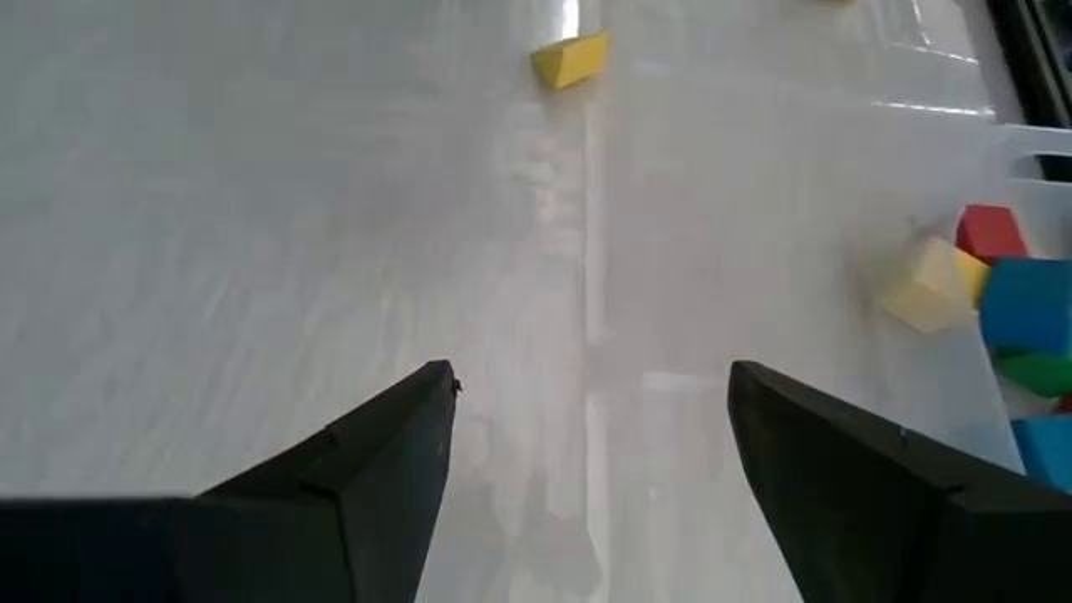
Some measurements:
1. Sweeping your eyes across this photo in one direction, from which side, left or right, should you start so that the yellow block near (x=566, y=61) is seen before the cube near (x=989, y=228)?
left
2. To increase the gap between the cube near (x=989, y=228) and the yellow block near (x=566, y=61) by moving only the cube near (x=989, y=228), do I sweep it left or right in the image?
right
